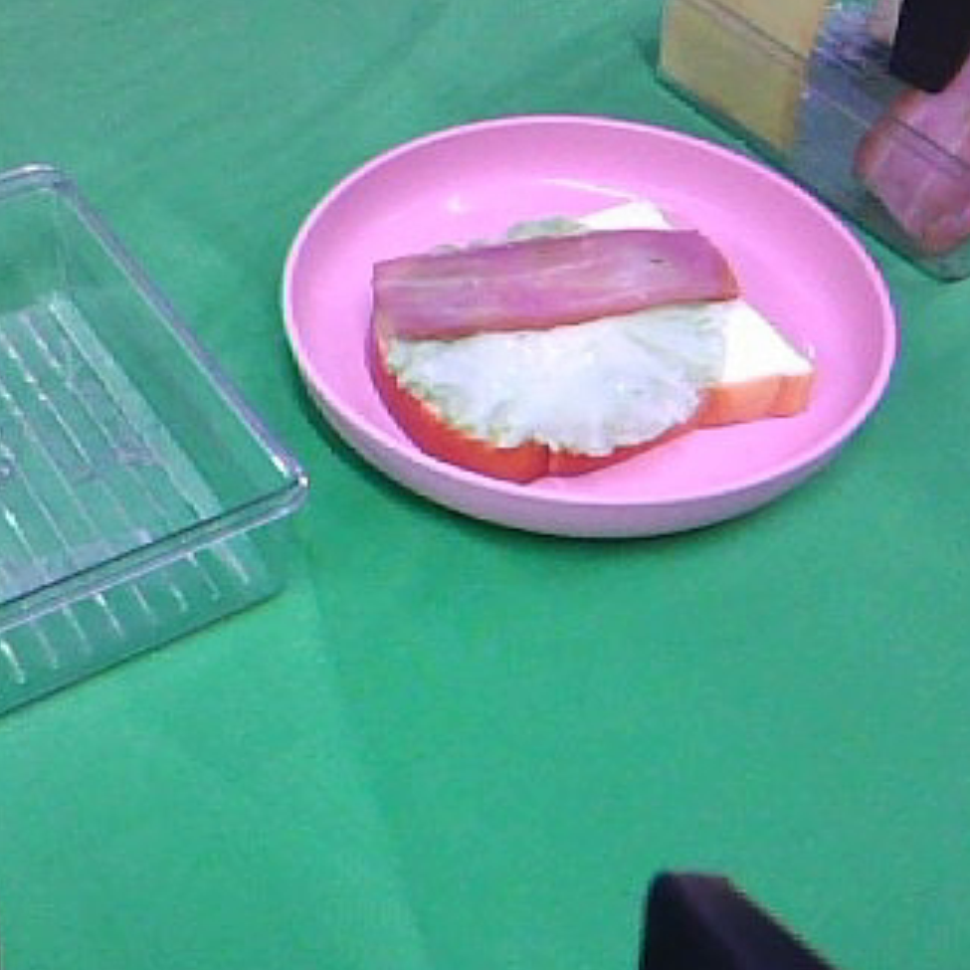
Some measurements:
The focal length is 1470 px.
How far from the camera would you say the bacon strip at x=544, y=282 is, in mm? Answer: I'd say 516mm.
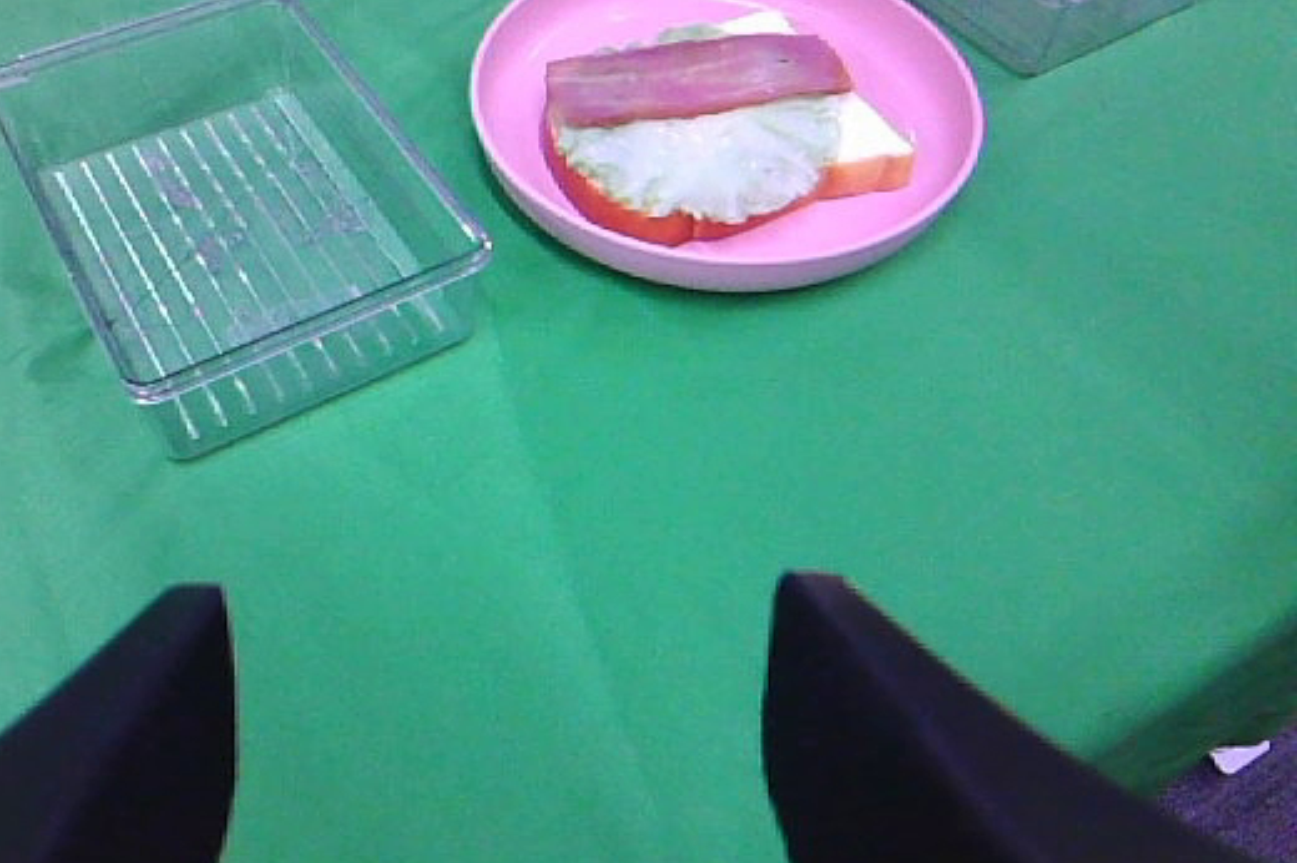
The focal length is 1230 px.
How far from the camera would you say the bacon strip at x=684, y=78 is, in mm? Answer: I'd say 515mm.
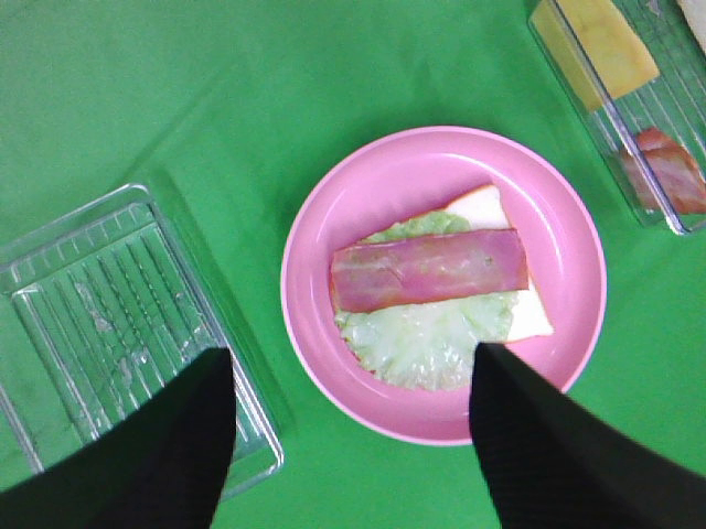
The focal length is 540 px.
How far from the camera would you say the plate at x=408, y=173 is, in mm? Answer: I'd say 369mm.
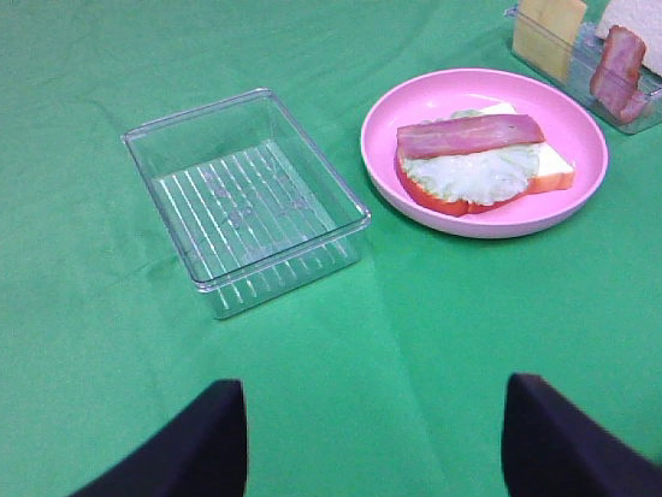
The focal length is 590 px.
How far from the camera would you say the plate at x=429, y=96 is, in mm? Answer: I'd say 575mm.
